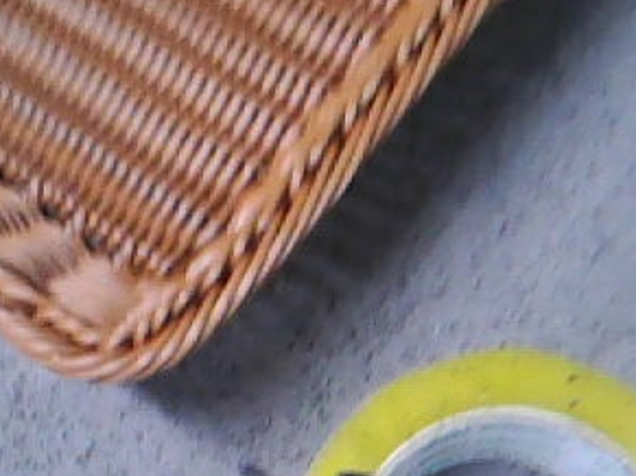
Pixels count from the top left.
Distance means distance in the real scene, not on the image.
Straight-line distance, the spot at (x=258, y=474) to the spot at (x=357, y=230): 0.084 m.
Straight-line distance, the spot at (x=44, y=99) to the spot at (x=440, y=88): 0.134 m.
Straight-line distance, the spot at (x=125, y=439) to the spot at (x=147, y=73): 0.124 m.
In terms of distance to the camera, between the spot at (x=346, y=134) and the spot at (x=357, y=230) the larger belongs to the spot at (x=357, y=230).
The estimated depth of the spot at (x=258, y=474) from the camera is 0.315 m.
The spot at (x=44, y=99) is at a depth of 0.361 m.
The range from the camera to the spot at (x=147, y=73) is 0.362 m.
